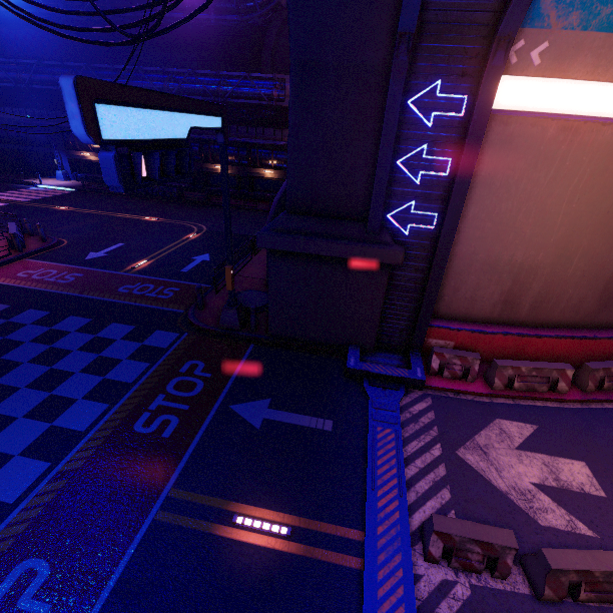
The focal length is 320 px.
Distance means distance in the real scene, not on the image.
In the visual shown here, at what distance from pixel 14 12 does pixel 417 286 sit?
16.1 metres

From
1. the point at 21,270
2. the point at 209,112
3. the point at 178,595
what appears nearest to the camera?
the point at 178,595

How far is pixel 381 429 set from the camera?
8.62 m

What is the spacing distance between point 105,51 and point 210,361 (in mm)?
47360

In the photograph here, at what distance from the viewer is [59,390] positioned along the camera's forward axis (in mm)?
9286

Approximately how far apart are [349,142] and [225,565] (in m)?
10.1

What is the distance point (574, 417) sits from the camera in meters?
9.52

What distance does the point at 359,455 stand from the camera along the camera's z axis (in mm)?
7964

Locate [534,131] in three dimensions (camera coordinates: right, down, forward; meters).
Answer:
(6.06, -4.64, 8.45)

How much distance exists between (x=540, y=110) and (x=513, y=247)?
372cm

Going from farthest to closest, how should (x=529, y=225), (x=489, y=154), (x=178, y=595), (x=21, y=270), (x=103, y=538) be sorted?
(x=21, y=270), (x=529, y=225), (x=489, y=154), (x=103, y=538), (x=178, y=595)

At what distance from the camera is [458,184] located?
8.57m

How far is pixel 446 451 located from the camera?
8.21 meters

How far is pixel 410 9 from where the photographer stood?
22.3 feet

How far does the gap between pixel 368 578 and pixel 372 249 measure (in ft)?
24.8

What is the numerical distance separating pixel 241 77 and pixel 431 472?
3176cm

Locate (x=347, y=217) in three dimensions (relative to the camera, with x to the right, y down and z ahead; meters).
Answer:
(1.25, -2.71, 9.82)

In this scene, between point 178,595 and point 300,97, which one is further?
point 300,97

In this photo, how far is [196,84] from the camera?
28599 millimetres

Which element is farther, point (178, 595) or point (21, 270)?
point (21, 270)

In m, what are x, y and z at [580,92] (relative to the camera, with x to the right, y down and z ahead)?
(7.11, -5.54, 8.24)

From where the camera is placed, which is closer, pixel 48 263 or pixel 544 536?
pixel 544 536

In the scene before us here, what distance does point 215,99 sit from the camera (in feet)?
94.3
